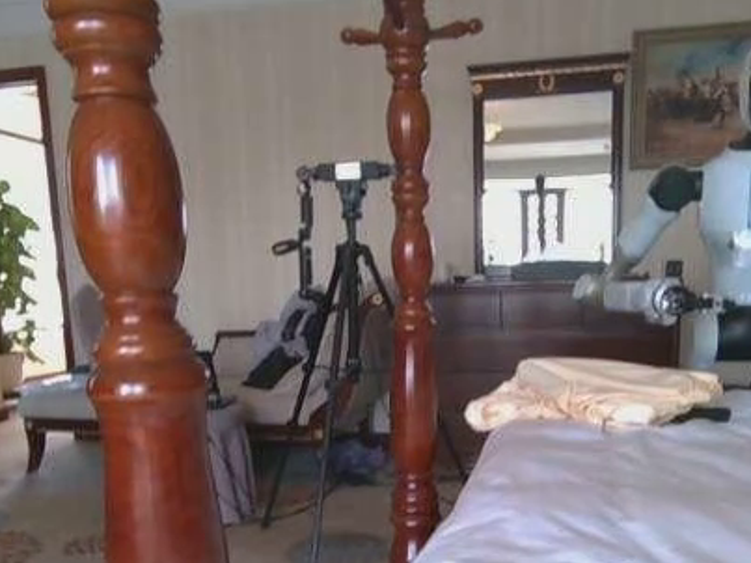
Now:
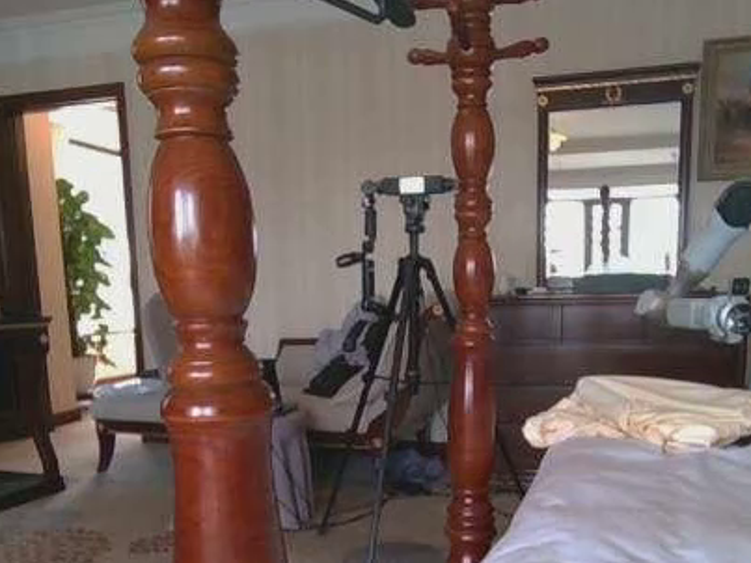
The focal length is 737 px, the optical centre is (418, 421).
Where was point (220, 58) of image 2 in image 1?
[141, 15]
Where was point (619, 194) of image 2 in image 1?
[554, 184]
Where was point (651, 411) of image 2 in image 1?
[590, 391]
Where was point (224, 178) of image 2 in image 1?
[149, 142]
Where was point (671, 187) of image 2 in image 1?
[604, 176]
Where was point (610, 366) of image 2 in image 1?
[549, 350]
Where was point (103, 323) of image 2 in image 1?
[29, 318]
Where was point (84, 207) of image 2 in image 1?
[5, 198]
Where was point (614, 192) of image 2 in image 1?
[548, 182]
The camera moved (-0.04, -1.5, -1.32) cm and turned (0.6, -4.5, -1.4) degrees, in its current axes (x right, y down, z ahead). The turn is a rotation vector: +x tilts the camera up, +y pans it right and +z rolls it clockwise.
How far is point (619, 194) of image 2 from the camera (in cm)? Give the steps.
Match in image 1: (554, 184)
Lens distortion: small
Corrected for the turn = (554, 184) rotated by (-0.6, 4.5, 1.4) degrees = (620, 192)
Disparity in y = 192 − 194 = -2 px, too small to triangulate
Depth ≈ 345.1 cm
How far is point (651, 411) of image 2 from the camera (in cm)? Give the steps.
Match in image 1: (590, 391)
Lens distortion: small
Corrected for the turn = (590, 391) rotated by (-0.6, 4.5, 1.4) degrees = (653, 403)
Disparity in y = 403 − 411 = -8 px, too small to triangulate
Depth ≈ 141.8 cm
